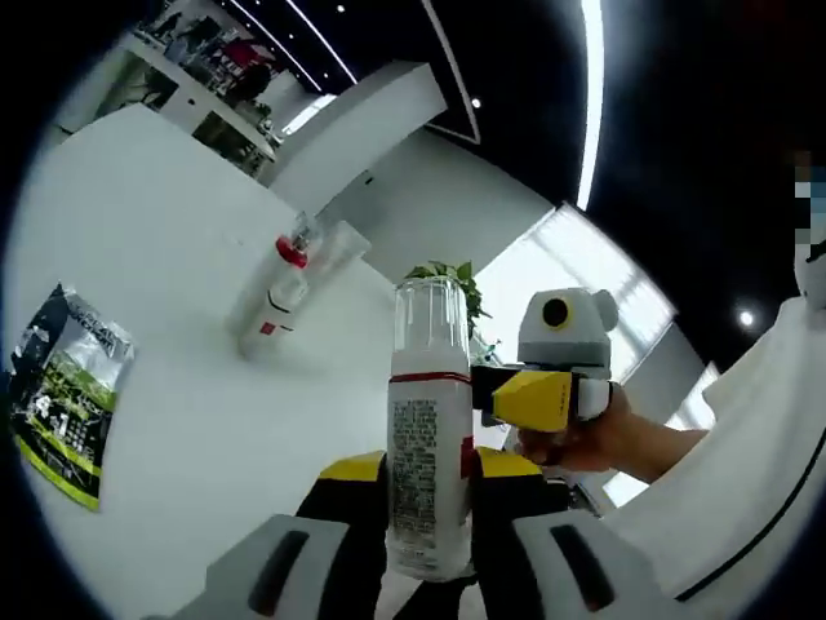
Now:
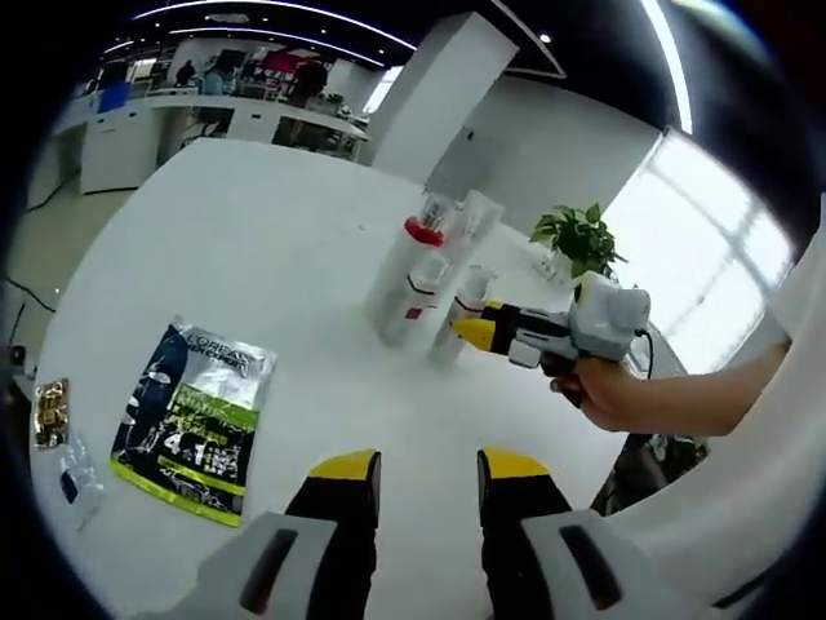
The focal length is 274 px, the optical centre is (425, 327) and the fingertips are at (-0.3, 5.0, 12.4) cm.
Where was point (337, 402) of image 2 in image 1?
[188, 400]
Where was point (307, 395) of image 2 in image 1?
[162, 388]
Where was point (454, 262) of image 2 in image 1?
[312, 285]
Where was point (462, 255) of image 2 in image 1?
[321, 280]
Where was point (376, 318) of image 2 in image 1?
[235, 328]
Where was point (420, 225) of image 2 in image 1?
[289, 245]
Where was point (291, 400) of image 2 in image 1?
[147, 390]
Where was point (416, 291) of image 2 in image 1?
[272, 306]
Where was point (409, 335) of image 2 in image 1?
[261, 350]
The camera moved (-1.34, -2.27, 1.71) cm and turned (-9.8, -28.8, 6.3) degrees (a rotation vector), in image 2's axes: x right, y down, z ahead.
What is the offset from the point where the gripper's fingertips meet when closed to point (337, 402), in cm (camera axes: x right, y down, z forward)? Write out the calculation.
Same point in image 1: (188, 400)
Lens distortion: too large to triangulate
Estimated depth ≈ 22.8 cm
Right of the camera ≈ -7.8 cm
Down from the camera ≈ 6.6 cm
Offset = (right, down, depth) − fingertips = (-7.8, 6.6, 22.8) − (-0.3, 5.0, 12.4) = (-7.5, 1.6, 10.4) cm
Would the fingertips close on that exact spot? no
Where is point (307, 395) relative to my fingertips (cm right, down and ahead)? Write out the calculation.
Same point in image 1: (162, 388)
Lens distortion: too large to triangulate
Estimated depth ≈ 21.7 cm
Right of the camera ≈ -10.2 cm
Down from the camera ≈ 5.9 cm
Offset = (right, down, depth) − fingertips = (-10.2, 5.9, 21.7) − (-0.3, 5.0, 12.4) = (-9.9, 0.9, 9.3) cm
Would the fingertips close on that exact spot? no
